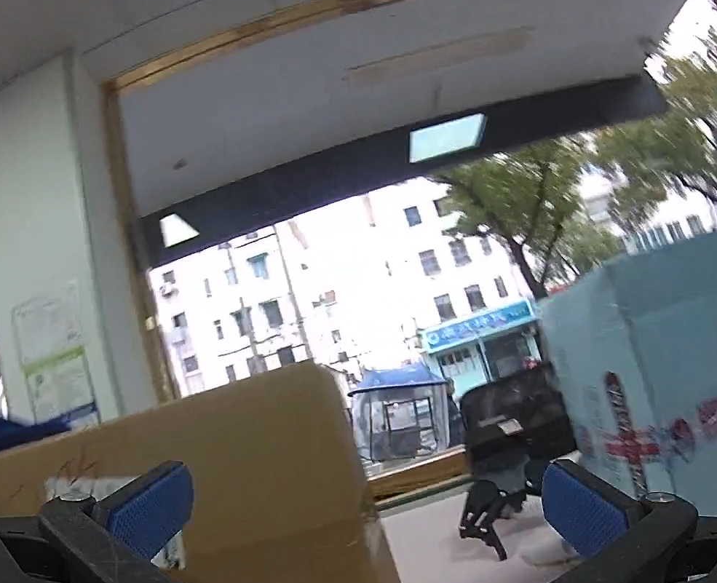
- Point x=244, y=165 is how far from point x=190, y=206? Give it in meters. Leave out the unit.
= 0.61
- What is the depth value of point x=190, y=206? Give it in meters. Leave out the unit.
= 3.90
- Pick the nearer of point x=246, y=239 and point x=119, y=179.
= point x=119, y=179
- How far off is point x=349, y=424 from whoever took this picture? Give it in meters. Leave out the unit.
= 0.40
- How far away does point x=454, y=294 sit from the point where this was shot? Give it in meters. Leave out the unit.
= 4.11
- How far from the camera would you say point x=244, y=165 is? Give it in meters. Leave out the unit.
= 3.60
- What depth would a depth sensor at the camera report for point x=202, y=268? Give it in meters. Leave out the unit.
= 3.95
